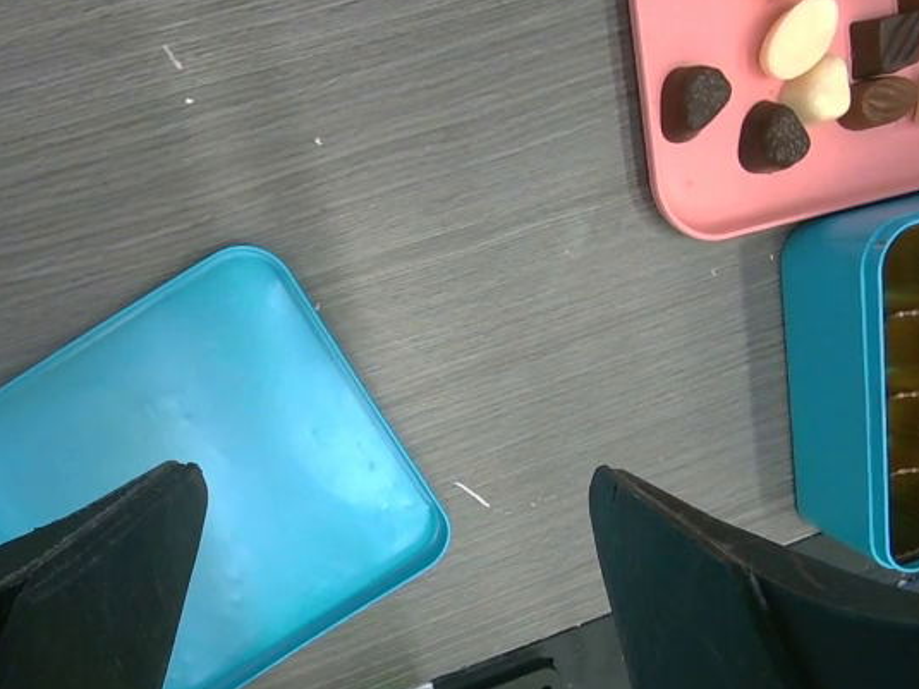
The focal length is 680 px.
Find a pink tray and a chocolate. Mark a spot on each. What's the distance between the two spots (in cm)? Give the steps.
Pink tray: at (712, 21), depth: about 31.2 cm
Chocolate: at (696, 90), depth: about 30.4 cm
Gap in the image plane: about 3.8 cm
Depth gap = 31.2 - 30.4 = 0.8 cm
Distance = sqrt(gap in the image plane^2 + depth gap^2) = sqrt(3.8^2 + 0.8^2) = 3.9 cm
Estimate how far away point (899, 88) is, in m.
0.324
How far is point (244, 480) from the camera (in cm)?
32.4
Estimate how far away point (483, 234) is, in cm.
31.8
